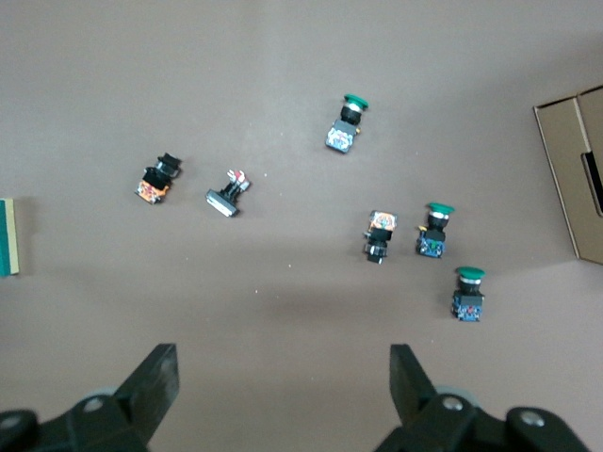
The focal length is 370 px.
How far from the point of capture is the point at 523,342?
1.865 feet

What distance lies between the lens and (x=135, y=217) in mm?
566

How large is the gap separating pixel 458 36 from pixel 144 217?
540 millimetres

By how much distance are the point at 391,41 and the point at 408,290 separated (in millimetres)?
371

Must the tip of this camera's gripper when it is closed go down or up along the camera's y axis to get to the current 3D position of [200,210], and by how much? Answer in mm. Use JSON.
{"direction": "up", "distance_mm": 86}

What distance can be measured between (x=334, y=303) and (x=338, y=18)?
425 millimetres

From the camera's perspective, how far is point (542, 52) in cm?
51.9

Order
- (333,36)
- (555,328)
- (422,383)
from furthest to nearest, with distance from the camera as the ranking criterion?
1. (555,328)
2. (333,36)
3. (422,383)

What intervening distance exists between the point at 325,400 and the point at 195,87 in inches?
20.93

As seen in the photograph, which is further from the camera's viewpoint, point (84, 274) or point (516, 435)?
point (84, 274)

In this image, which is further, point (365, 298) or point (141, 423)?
point (365, 298)

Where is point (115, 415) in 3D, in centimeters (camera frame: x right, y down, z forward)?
(-5.6, 5.6, 10.8)

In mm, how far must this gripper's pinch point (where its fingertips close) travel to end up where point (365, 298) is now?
421

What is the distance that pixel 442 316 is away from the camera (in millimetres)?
568

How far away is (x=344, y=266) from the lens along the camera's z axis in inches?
22.20

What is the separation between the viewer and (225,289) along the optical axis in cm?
57.4

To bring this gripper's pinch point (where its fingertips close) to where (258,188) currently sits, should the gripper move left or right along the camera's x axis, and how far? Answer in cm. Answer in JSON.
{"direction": "left", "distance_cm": 5.8}

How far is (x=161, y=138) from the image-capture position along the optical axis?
0.551 m

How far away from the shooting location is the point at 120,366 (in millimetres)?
595

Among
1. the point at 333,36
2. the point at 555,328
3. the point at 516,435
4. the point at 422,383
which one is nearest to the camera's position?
the point at 516,435

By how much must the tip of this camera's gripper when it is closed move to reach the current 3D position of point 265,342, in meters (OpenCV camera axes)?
(-0.051, 0.124, 0.419)

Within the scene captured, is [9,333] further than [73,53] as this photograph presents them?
Yes

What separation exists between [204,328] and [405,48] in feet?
1.718

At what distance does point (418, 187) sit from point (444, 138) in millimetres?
80

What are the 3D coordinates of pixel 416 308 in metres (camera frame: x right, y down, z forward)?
(0.176, 0.126, 0.568)

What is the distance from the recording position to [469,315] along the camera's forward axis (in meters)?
0.540

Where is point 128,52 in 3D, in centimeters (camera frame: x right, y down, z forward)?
(-26.1, -26.1, 53.8)
